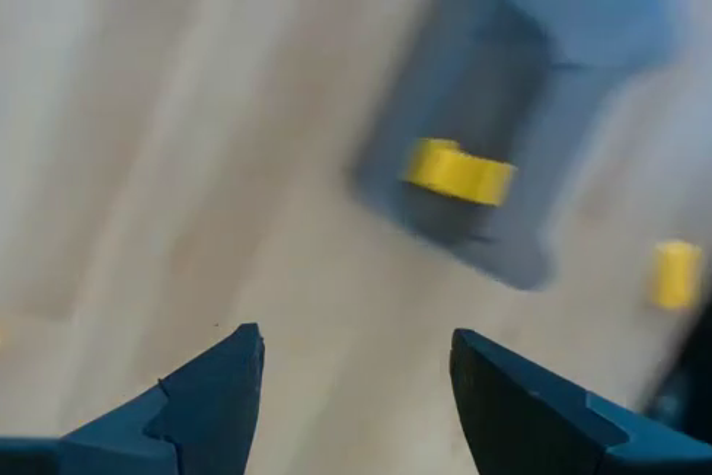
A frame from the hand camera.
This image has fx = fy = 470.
Is the arm lined up on the yellow arch block at (468, 177), give or take 5 cm? (yes/no)
Answer:
no
Project the fingertip-to-yellow arch block at (468, 177) vector onto the approach axis: how long is it? Tell me briefly.
Answer:
The yellow arch block at (468, 177): 24.7 cm.
